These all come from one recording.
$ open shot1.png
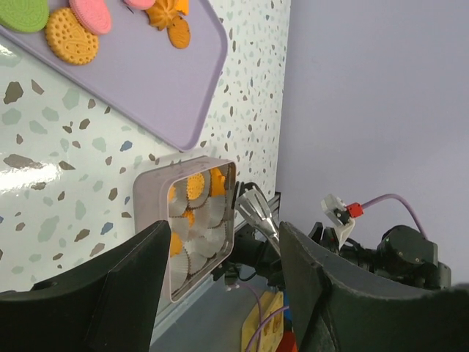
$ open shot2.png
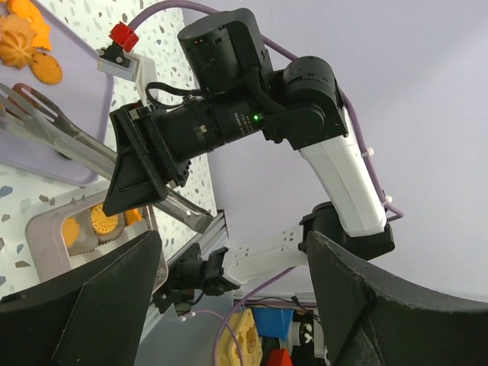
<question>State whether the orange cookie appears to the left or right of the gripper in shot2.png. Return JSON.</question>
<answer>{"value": "left"}</answer>
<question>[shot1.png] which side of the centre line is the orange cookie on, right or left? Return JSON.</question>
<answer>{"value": "left"}</answer>
